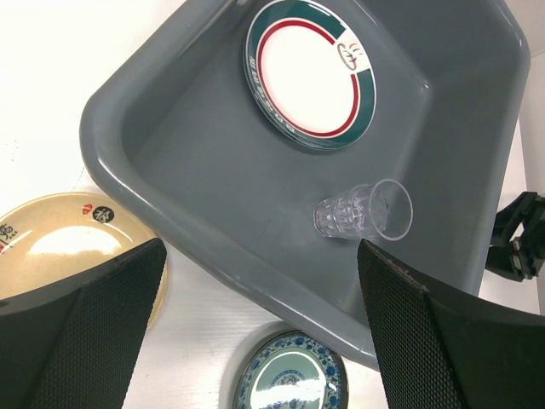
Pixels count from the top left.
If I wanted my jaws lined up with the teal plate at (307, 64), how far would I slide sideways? Right 5.0 cm
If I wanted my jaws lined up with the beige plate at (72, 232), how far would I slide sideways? Left 17.1 cm
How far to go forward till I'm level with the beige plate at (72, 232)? About 8.6 cm
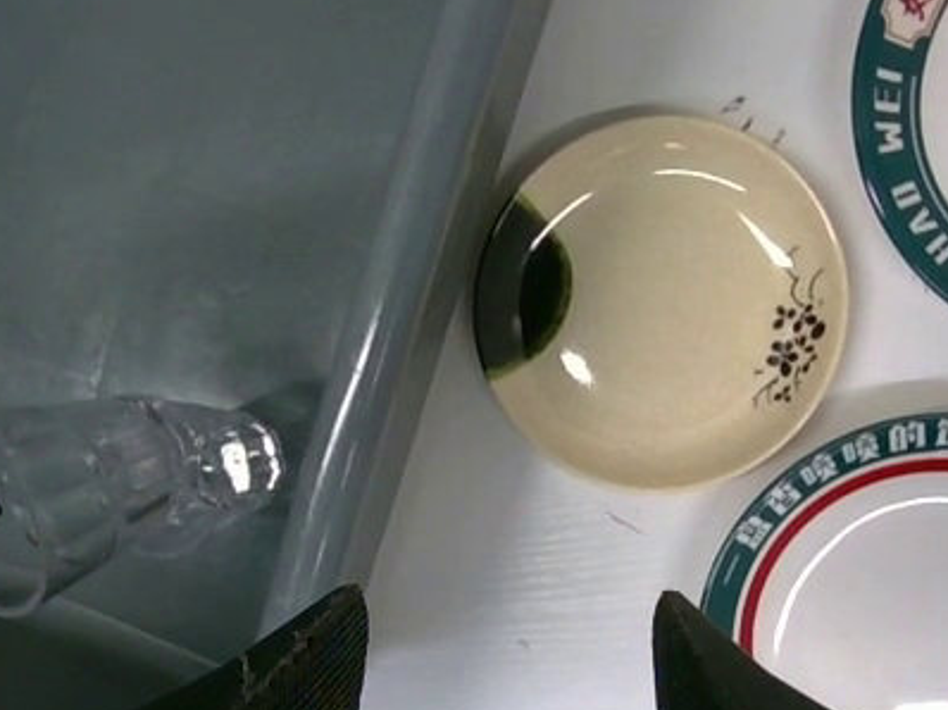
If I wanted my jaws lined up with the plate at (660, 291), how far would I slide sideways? Right 5.3 cm
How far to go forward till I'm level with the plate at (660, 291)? About 23.3 cm
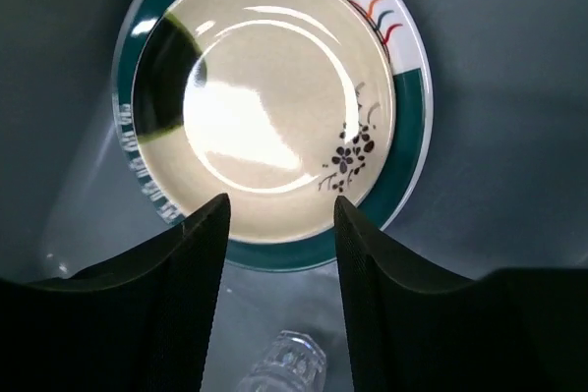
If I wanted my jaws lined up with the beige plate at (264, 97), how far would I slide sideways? Left 1.5 cm
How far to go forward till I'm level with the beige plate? About 10.0 cm
